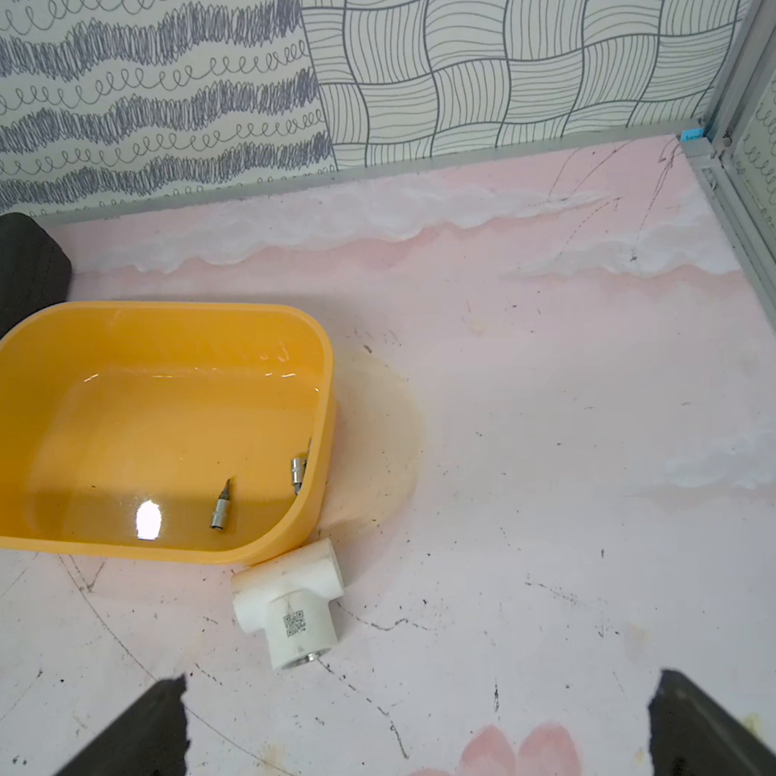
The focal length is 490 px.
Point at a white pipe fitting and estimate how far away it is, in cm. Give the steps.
Position in the image: (284, 593)
Endpoints: (242, 628), (342, 590)
Size in pixels = sqrt((342 - 242)**2 + (628 - 590)**2) = 107 px
Actual size ~ 5.9 cm
Depth = focal length * actual size / size in pixels = 490 * 5.9 / 107 = 27.0 cm
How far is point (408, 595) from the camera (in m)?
0.309
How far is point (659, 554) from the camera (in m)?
0.307
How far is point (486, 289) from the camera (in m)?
0.410
